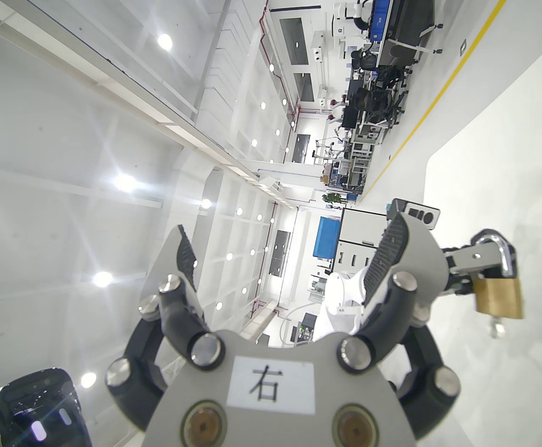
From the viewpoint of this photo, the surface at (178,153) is 342 cm away.
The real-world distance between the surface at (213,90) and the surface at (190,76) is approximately 43 cm.
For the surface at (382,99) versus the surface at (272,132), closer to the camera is the surface at (382,99).
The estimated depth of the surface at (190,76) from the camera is 336 cm.
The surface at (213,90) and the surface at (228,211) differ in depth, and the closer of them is the surface at (213,90).
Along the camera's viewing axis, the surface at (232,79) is 388 cm out.
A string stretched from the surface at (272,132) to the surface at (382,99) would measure 281 cm.
